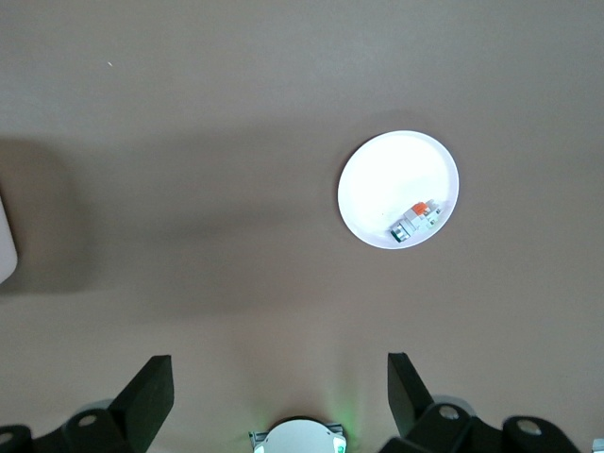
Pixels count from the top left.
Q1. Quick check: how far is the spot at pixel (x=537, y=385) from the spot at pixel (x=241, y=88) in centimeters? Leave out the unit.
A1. 78.3

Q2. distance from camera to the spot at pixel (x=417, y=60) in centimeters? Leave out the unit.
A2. 50.4

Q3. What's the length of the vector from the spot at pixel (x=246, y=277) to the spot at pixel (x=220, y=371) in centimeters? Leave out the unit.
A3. 20.6

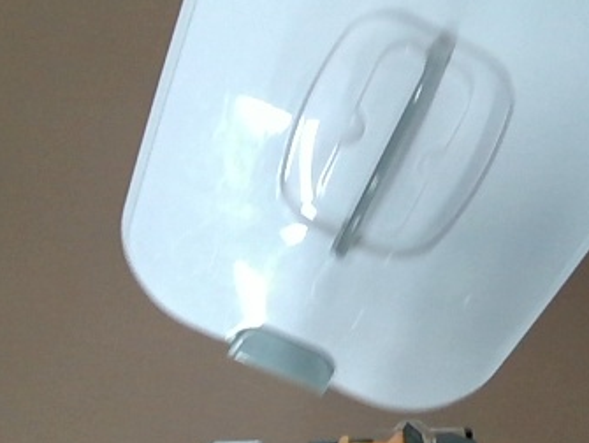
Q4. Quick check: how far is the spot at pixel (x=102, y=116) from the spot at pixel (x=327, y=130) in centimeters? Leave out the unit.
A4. 26.1

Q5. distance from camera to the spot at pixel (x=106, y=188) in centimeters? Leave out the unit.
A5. 57.8

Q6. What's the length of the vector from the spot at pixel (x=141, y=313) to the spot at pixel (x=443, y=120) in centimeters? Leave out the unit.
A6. 39.4

